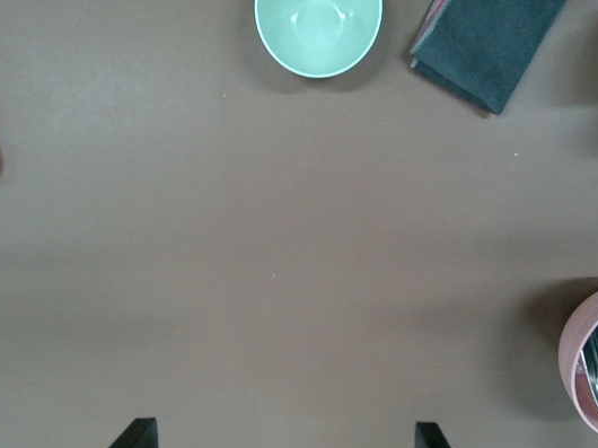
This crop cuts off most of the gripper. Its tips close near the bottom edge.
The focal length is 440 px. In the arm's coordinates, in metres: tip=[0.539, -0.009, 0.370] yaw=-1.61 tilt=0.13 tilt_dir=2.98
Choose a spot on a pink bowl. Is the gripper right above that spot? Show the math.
Pink bowl: at (592, 310)
Going straight down, the gripper lands at: (311, 245)
Error right in the image ≈ 0.303 m
Error up in the image ≈ -0.059 m
Image right, in the arm's axes = (cos(yaw), sin(yaw)) = (cos(-1.61), sin(-1.61)) = (-0.039, -0.999)
Image up, in the arm's axes = (-sin(yaw), cos(yaw)) = (0.999, -0.039)
Move = error right × image right + error up × image up = 0.303 × (-0.039, -0.999) + (-0.059) × (0.999, -0.039) = (-0.071, -0.300) m
New position = tip + move = (0.539, -0.009) + (-0.071, -0.300) = (0.468, -0.309) m
Distance to move = √((-0.071)² + (-0.300)²) = 0.308 m
Lined up (within 0.02 m)? 0.308 ≥ 0.02, so no
